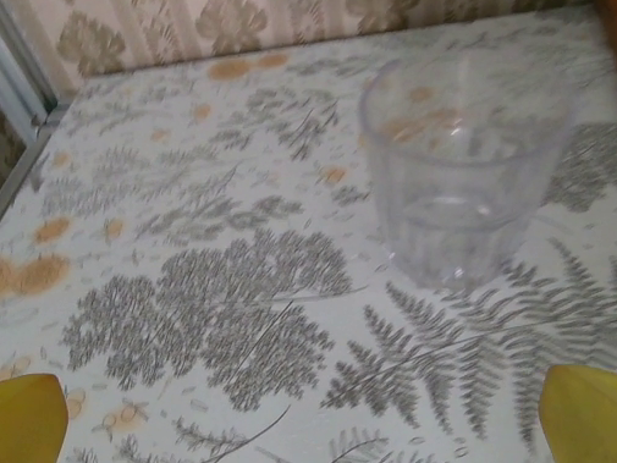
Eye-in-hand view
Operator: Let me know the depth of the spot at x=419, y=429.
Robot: approximately 19.6 cm
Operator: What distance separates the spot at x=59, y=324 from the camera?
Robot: approximately 25.7 cm
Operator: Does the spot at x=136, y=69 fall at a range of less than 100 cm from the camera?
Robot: yes
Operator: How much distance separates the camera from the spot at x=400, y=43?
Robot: approximately 42.0 cm
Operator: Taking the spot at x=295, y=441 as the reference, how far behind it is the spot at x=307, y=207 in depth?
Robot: approximately 9.4 cm
